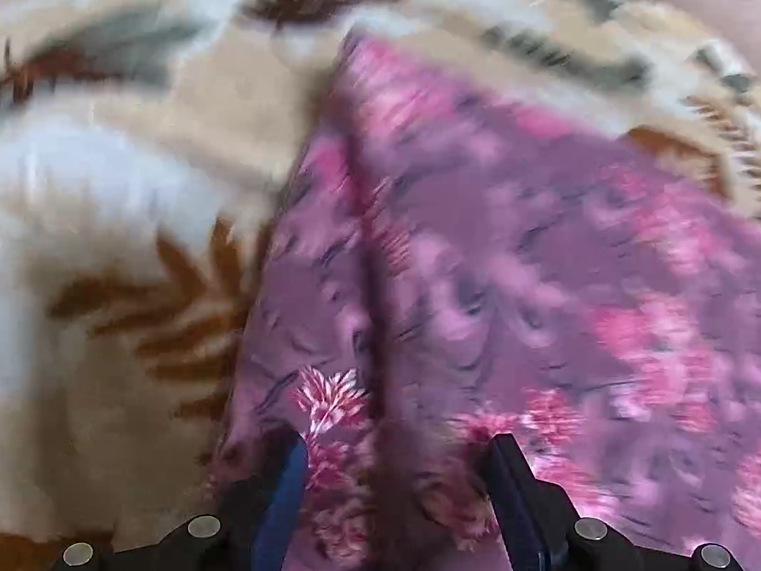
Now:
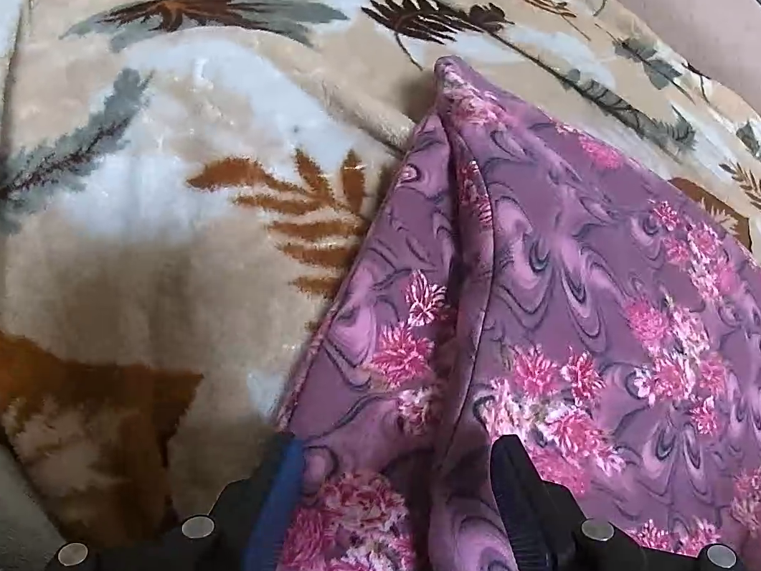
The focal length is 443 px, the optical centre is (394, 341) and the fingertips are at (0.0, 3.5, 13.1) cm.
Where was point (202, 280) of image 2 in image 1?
[84, 430]
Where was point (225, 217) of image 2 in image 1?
[88, 354]
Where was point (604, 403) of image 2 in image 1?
[587, 439]
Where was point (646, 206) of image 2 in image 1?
[603, 176]
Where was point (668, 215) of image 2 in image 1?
[629, 181]
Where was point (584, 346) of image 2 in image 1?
[548, 382]
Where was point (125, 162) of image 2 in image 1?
out of view
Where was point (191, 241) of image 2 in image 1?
[62, 388]
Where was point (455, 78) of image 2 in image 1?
[353, 73]
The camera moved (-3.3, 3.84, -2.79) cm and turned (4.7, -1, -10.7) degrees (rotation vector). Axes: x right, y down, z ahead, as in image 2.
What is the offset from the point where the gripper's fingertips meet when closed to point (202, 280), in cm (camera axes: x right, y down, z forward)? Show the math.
Same point in image 1: (84, 430)
Lens distortion: too large to triangulate
Depth by eye ≈ 13.7 cm
Right of the camera ≈ -6.4 cm
Down from the camera ≈ -2.1 cm
Offset = (right, down, depth) - fingertips = (-6.4, -2.1, 13.7) - (0.0, 3.5, 13.1) = (-6.4, -5.6, 0.6) cm
Between the fingers? no
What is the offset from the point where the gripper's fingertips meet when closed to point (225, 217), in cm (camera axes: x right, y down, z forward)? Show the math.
Same point in image 1: (88, 354)
Lens distortion: too large to triangulate
Depth by eye ≈ 14.4 cm
Right of the camera ≈ -6.0 cm
Down from the camera ≈ -4.4 cm
Offset = (right, down, depth) - fingertips = (-6.0, -4.4, 14.4) - (0.0, 3.5, 13.1) = (-6.0, -7.9, 1.3) cm
Between the fingers? no
